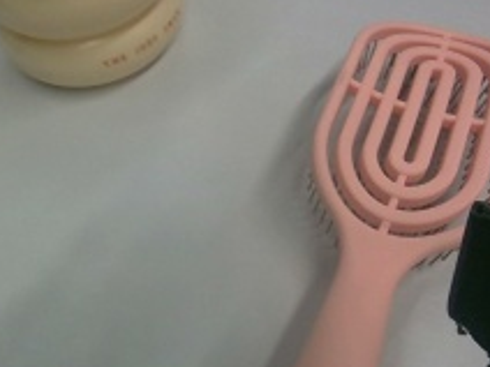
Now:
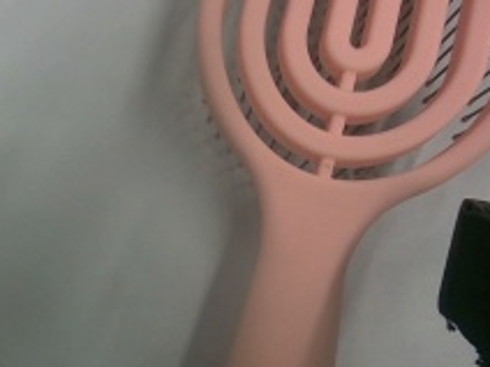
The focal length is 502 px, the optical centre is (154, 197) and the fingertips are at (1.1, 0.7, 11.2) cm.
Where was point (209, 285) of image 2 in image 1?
[294, 311]
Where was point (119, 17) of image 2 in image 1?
[256, 140]
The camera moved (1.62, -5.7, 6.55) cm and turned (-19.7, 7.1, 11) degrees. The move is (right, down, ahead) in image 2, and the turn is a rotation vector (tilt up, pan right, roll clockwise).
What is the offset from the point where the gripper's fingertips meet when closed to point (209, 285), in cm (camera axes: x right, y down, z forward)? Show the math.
In image 1: (294, 311)
Lens distortion: small
With the camera's turn undone = (294, 311) rotated by (19.7, -7.1, -11) degrees = (230, 114)
Shift in y = 114 - 285 = -171 px
Pixels from centre = 114 - 197 = -83 px
Depth = (focal length * move down - pixels from centre * move ahead) / shift = (502 * (-5.7) - (-83) * 6.55) / (-171) = (-2861.4 - (-543.65)) / (-171) = -2317.75 / (-171) = 13.6 cm
Right of the camera = (x - centre x) * depth / focal length = (209 - 154) * 13.6 / 502 = 1.5 cm
Down from the camera = (y - centre y) * depth / focal length = (285 - 197) * 13.6 / 502 = 2.4 cm
Offset = (right, down, depth) - fingertips = (1.5, 2.4, 13.6) - (1.1, 0.7, 11.2) = (0.4, 1.7, 2.4) cm
Between the fingers? no
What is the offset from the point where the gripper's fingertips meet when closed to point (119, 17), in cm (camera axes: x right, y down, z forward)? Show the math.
In image 1: (256, 140)
Lens distortion: small
With the camera's turn undone = (256, 140) rotated by (19.7, -7.1, -11) degrees = (168, -61)
Shift in y = -61 - 17 = -78 px
Pixels from centre = -61 - 197 = -258 px
Depth = (focal length * move down - pixels from centre * move ahead) / shift = (502 * (-5.7) - (-258) * 6.55) / (-78) = (-2861.4 - (-1689.9)) / (-78) = -1171.5 / (-78) = 15.0 cm
Right of the camera = (x - centre x) * depth / focal length = (119 - 154) * 15.0 / 502 = -1.0 cm
Down from the camera = (y - centre y) * depth / focal length = (17 - 197) * 15.0 / 502 = -5.4 cm
Offset = (right, down, depth) - fingertips = (-1.0, -5.4, 15.0) - (1.1, 0.7, 11.2) = (-2.1, -6.1, 3.8) cm
Between the fingers? no
